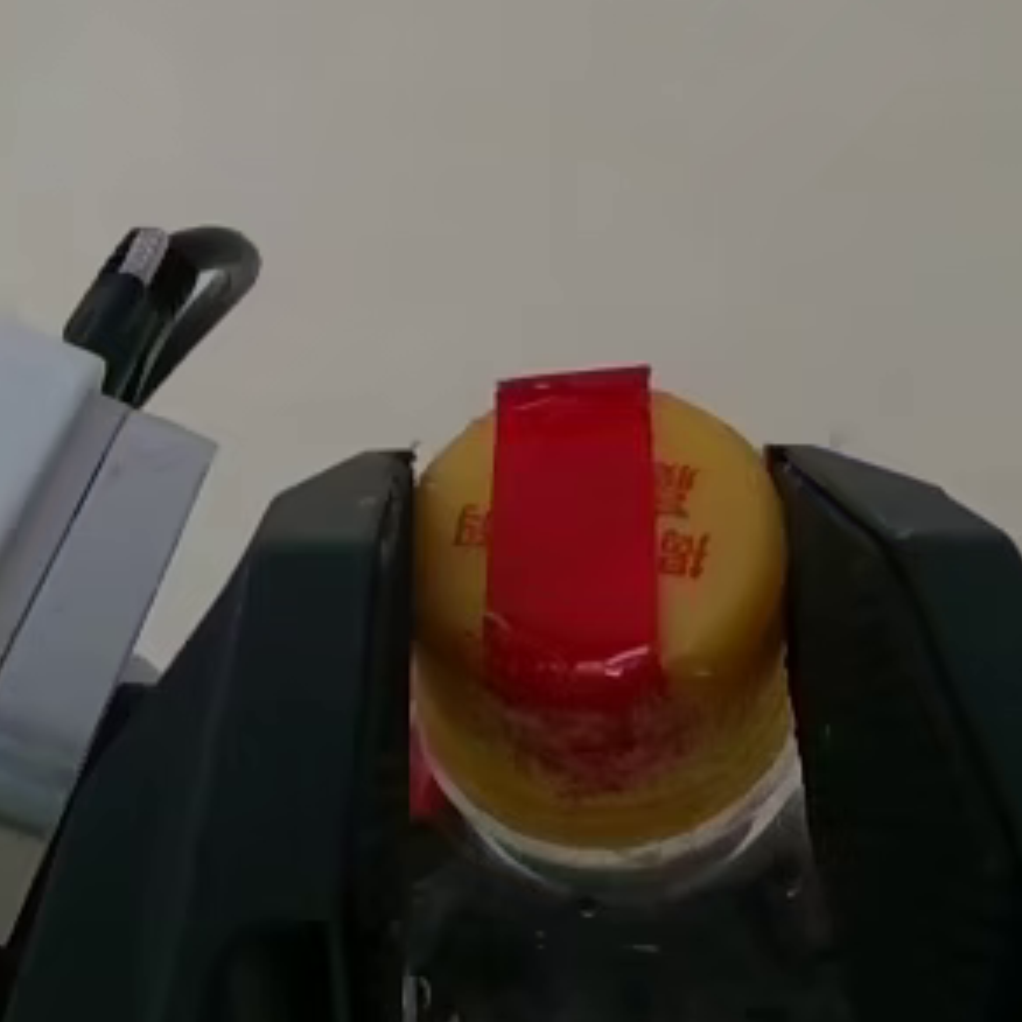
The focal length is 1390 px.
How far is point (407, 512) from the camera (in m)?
0.089
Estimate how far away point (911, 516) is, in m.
0.079
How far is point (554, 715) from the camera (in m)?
0.090
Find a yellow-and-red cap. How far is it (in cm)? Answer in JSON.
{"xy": [596, 607], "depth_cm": 9.0}
